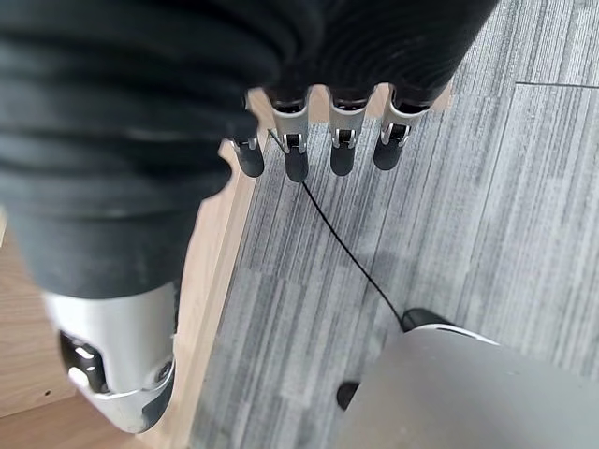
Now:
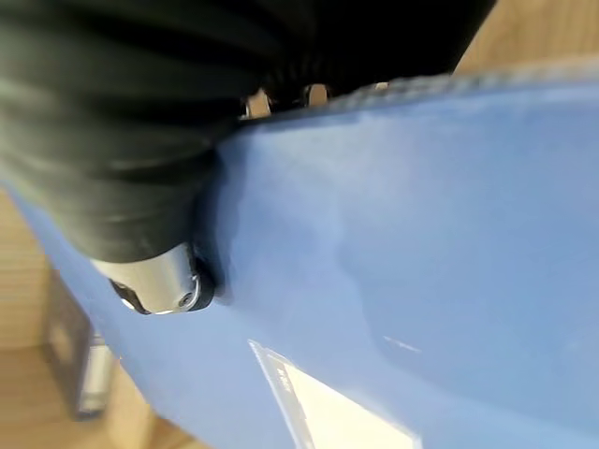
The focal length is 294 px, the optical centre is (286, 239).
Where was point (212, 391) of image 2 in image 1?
out of view
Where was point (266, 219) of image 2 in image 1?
out of view
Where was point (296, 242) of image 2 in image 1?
out of view
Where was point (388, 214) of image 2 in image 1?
out of view
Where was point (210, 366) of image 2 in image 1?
out of view
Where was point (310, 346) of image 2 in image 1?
out of view
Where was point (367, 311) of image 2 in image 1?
out of view
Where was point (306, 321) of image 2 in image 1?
out of view
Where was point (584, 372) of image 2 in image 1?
out of view
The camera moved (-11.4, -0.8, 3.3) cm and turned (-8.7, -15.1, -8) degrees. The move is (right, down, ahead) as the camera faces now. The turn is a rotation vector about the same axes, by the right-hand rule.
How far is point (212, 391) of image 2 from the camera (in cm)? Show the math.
Same point in image 1: out of view, so can't triangulate
Estimated depth ≈ 15.2 cm
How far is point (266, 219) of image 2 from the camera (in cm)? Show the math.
Same point in image 1: out of view, so can't triangulate
Estimated depth ≈ 7.4 cm
